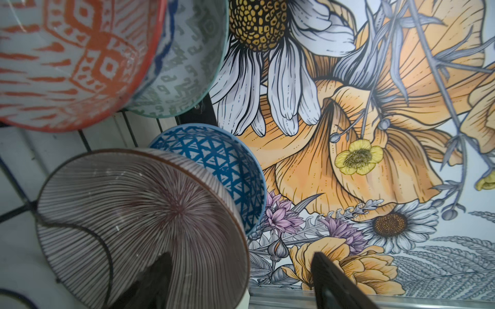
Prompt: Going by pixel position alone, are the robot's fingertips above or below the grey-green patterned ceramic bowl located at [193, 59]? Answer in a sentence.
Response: The robot's fingertips appear below the grey-green patterned ceramic bowl located at [193, 59] in the camera image.

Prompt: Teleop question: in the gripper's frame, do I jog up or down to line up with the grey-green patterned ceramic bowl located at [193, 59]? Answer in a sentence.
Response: For pointing at the grey-green patterned ceramic bowl located at [193, 59], the required vertical shift in the gripper's own frame is up.

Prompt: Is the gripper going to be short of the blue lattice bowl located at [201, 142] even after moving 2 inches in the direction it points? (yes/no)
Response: Yes

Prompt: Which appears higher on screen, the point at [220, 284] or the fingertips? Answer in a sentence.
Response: The fingertips are higher in the image.

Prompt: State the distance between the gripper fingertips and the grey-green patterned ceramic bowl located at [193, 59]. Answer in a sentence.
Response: The fingertips are 6.4 inches from the grey-green patterned ceramic bowl located at [193, 59].

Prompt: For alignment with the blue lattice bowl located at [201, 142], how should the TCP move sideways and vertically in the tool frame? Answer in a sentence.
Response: The offset is 1.6 inches to the left and 1.0 inches up.

